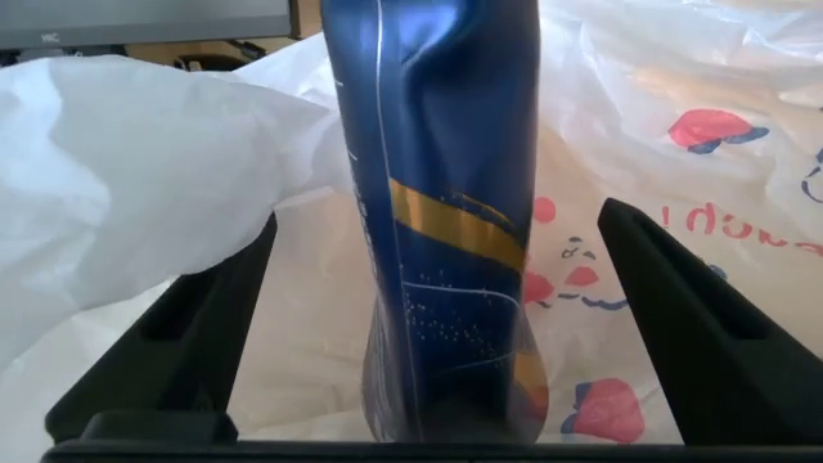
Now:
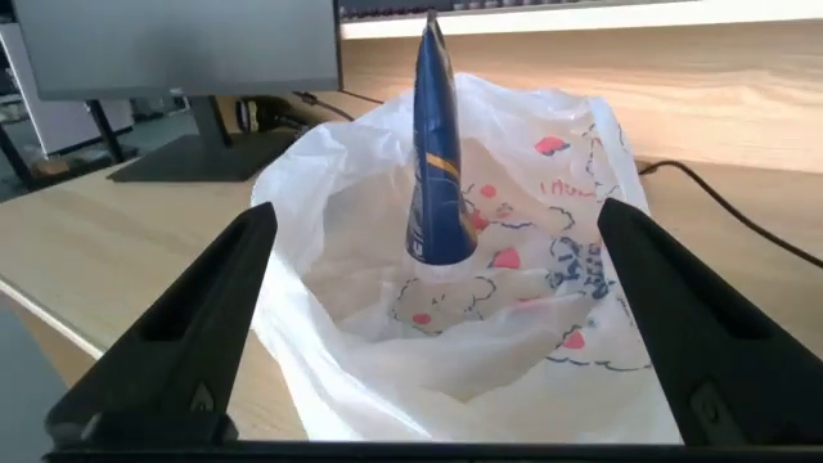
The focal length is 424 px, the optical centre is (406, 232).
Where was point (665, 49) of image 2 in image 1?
out of view
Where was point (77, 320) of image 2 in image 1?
out of view
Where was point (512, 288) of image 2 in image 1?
out of view
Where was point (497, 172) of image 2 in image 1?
[572, 185]
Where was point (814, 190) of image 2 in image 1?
out of view
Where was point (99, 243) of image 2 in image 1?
out of view
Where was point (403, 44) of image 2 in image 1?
out of view
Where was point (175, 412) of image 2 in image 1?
on the gripper
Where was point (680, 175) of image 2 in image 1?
out of view
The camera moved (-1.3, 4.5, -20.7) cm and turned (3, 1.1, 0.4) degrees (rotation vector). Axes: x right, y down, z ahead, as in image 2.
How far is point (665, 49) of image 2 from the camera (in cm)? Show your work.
Match in image 1: out of view, so can't triangulate
Depth by eye ≈ 45.6 cm
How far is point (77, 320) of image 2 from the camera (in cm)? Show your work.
Match in image 1: out of view, so can't triangulate
Depth by eye ≈ 34.4 cm
